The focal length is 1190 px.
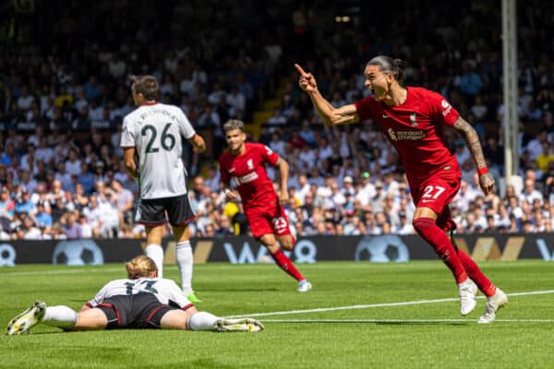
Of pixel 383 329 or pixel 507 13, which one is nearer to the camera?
pixel 383 329

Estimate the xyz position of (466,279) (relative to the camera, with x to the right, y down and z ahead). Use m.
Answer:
(1.56, 0.79, 9.80)

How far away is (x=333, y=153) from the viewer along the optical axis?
28.9 metres

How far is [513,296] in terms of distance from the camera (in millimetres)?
12875

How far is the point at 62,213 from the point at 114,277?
8887 millimetres

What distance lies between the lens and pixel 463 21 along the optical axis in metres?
32.2

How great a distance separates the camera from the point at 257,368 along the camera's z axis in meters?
7.14

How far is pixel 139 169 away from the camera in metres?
13.0

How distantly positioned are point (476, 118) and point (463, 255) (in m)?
19.1

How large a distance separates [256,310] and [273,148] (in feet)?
58.8

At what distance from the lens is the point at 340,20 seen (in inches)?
1467

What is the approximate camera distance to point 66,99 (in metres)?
34.4

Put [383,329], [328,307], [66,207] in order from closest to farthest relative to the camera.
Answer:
1. [383,329]
2. [328,307]
3. [66,207]

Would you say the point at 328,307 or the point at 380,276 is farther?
the point at 380,276

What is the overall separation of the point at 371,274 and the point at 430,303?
24.3 ft

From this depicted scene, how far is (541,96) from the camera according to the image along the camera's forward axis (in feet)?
94.4

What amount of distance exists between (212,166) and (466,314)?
20976 mm

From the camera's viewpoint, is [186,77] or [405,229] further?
[186,77]

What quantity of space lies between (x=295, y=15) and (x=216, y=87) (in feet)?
15.3

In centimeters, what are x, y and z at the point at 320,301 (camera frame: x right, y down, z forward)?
(48, 127, 1295)

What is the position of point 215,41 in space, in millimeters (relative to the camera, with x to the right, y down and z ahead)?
(-1842, -4306, 35719)

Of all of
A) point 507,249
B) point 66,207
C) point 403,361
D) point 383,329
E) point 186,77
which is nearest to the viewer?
point 403,361

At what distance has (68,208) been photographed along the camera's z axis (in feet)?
93.2
